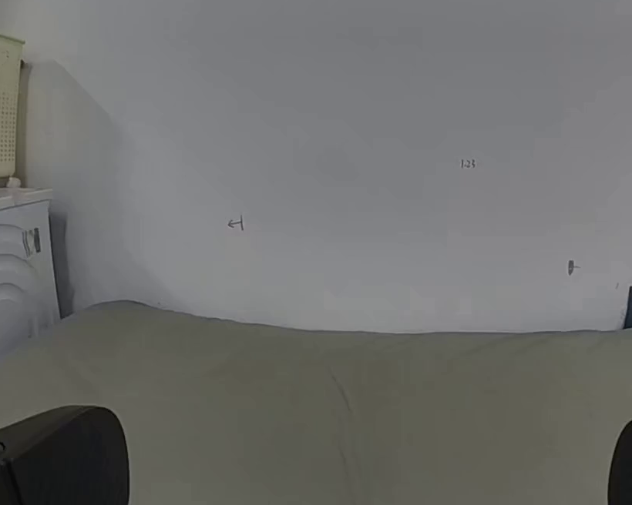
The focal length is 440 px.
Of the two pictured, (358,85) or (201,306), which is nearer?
(358,85)

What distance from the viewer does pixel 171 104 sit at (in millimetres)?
1193

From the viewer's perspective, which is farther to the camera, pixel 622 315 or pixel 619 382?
pixel 622 315

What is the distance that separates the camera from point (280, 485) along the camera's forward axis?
58.0 centimetres

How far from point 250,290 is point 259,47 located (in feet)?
2.269

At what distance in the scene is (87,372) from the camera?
83.7 cm

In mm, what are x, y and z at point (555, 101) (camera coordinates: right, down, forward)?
(654, -414, 1030)

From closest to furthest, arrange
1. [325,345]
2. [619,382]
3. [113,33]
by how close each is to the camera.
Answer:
[619,382]
[325,345]
[113,33]

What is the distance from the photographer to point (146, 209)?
1.272m

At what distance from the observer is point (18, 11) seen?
1210mm

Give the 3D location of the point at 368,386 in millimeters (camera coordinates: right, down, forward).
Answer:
(100, 274, 859)

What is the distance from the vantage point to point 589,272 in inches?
43.73

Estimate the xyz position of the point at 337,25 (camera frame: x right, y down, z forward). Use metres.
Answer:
(0.045, -0.614, 1.079)

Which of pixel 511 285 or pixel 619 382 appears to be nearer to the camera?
pixel 619 382

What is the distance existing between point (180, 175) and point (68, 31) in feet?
2.185

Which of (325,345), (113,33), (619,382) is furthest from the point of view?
(113,33)

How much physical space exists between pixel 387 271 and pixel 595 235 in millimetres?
622

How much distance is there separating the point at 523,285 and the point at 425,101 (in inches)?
23.24

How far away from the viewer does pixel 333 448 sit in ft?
2.186

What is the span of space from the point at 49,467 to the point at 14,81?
5.079 ft

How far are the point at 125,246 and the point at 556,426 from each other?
125.3 centimetres

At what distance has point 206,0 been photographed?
111.3cm

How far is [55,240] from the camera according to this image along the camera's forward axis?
135.4 centimetres
